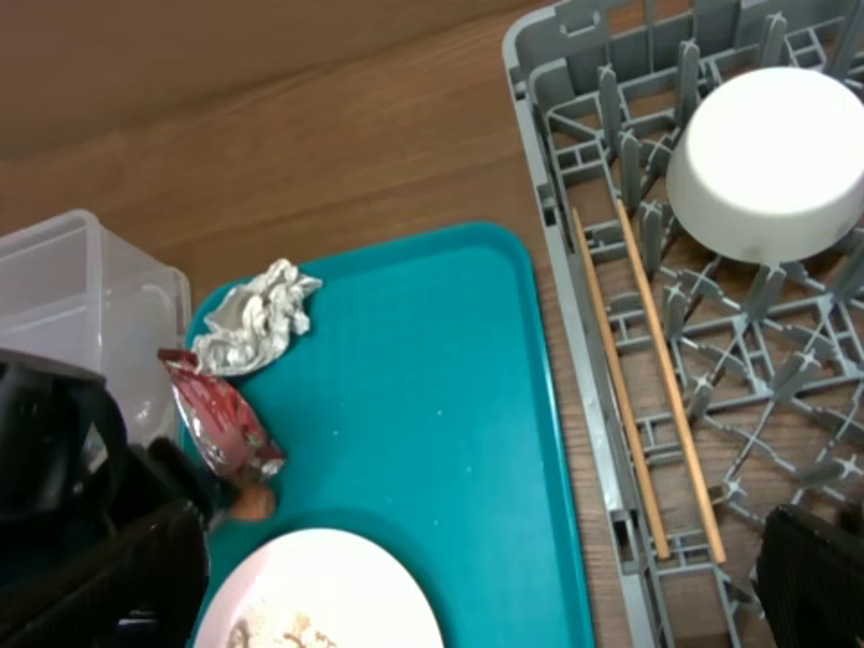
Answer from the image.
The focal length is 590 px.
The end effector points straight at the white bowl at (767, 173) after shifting 15.8cm to the right and 1.2cm up.
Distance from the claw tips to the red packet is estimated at 38.2cm.
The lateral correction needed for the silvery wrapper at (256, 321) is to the left.
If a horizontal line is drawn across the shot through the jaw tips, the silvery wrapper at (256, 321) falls above it.
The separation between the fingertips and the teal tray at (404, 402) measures 35.0cm.
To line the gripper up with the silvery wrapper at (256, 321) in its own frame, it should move 18.0cm to the left and 12.0cm down.
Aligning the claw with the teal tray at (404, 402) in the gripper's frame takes 6.0cm to the left and 16.6cm down.
